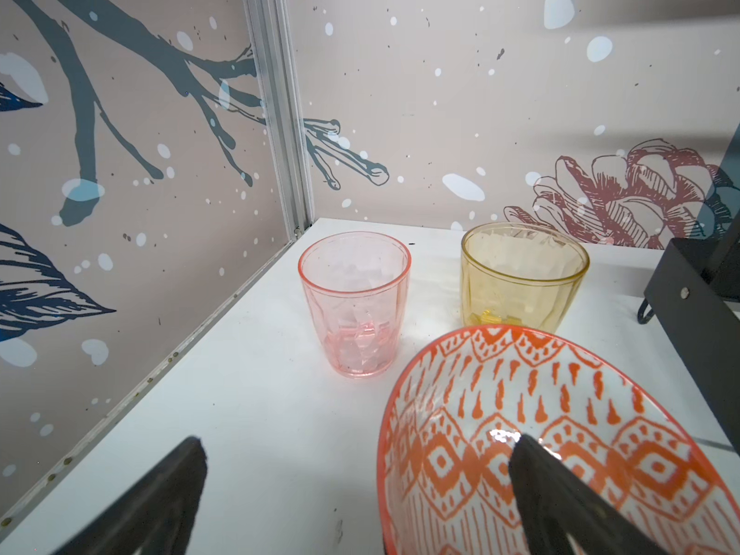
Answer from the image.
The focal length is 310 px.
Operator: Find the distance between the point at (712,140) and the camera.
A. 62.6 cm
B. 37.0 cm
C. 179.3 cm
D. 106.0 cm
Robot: B
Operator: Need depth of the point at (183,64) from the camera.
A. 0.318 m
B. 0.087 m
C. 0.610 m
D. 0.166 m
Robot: A
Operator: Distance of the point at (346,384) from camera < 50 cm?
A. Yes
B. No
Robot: A
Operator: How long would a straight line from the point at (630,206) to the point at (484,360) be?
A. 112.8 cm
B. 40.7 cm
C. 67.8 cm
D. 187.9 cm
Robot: B
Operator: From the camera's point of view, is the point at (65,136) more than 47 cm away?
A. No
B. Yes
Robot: A
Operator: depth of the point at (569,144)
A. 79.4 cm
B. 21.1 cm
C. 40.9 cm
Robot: C
